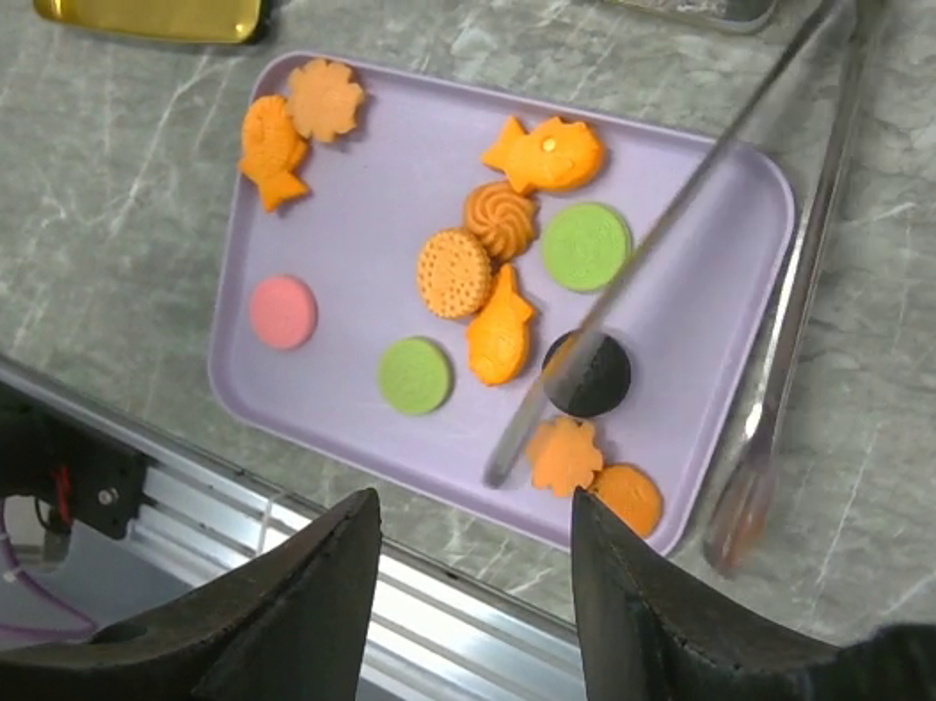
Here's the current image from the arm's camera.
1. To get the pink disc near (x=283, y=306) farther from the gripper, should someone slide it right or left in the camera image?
Left.
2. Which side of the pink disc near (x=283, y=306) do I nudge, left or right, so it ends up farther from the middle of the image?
Right.
